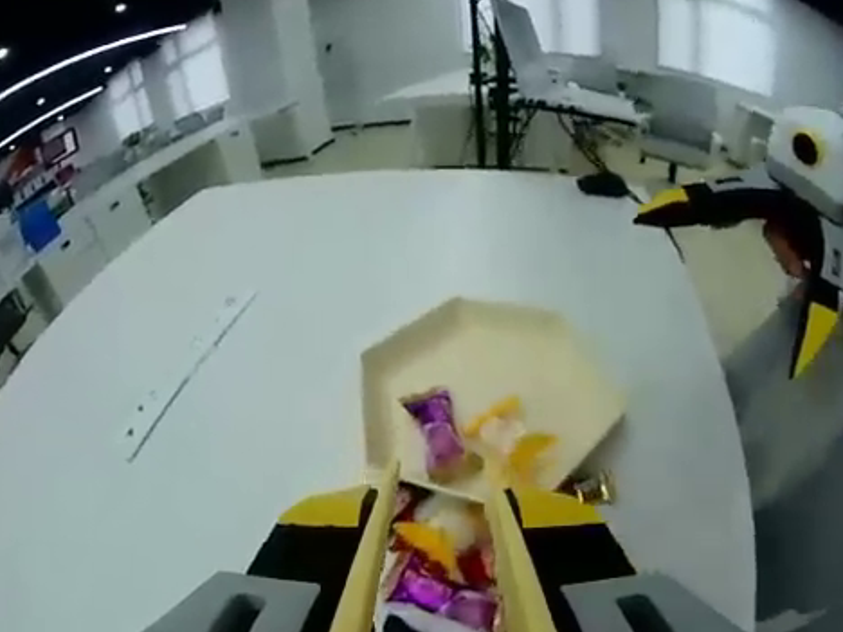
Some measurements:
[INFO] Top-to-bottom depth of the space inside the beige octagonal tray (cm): 2.6
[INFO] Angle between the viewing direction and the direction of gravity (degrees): 50
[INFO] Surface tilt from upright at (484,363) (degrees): 89
